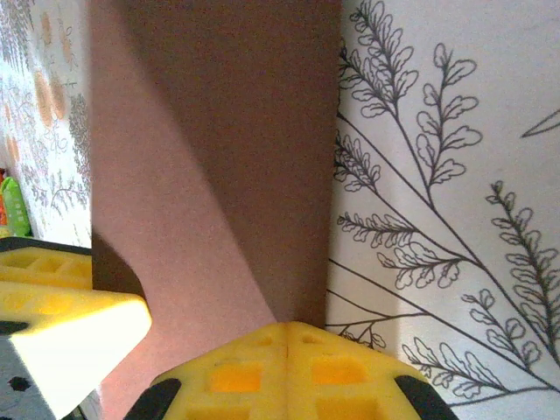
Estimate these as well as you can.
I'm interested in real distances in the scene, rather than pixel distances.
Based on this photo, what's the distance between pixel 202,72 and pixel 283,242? 5.2 cm
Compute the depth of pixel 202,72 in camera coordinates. 9.5 cm
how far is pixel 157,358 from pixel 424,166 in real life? 12.8 cm
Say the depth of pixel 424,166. 6.1 cm
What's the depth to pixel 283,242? 8.7 cm
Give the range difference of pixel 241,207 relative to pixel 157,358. -4.4 cm
